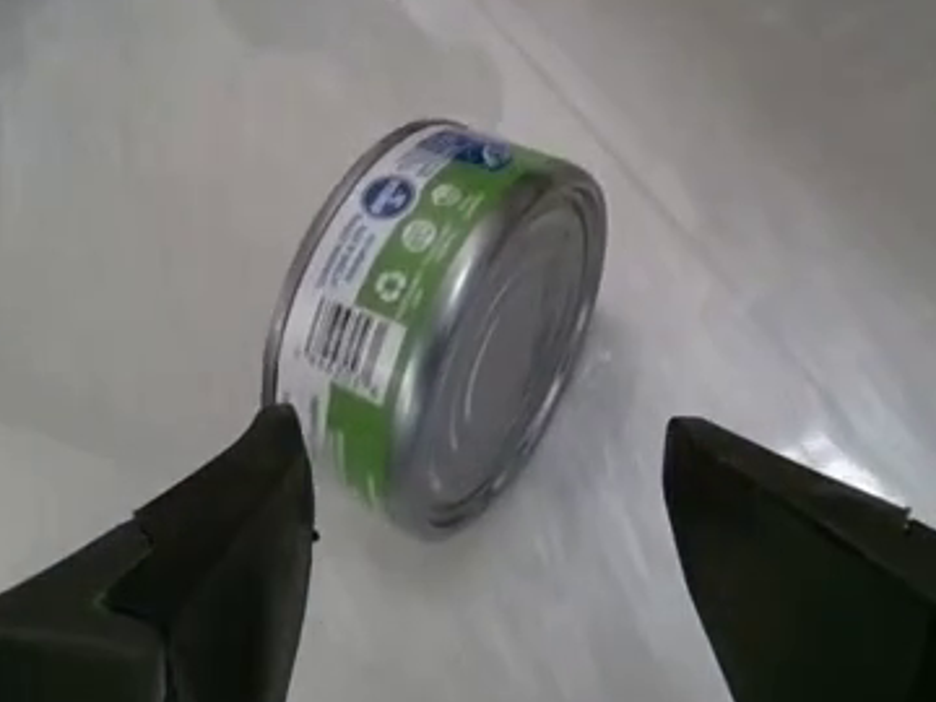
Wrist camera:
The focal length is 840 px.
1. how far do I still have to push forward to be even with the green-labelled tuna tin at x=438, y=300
~2.6 cm
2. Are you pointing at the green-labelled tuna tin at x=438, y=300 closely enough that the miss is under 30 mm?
Yep
